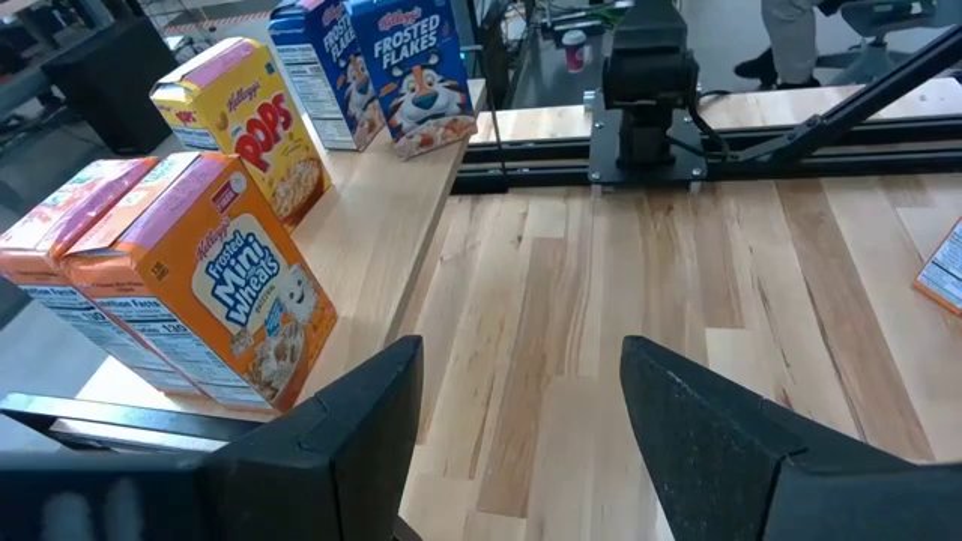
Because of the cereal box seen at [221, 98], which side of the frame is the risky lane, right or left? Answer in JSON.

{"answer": "left"}

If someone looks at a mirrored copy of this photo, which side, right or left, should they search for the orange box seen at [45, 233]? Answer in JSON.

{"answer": "right"}

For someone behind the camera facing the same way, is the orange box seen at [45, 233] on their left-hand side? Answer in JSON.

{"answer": "yes"}

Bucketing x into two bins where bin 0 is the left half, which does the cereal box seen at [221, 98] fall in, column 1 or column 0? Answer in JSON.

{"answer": "column 0"}

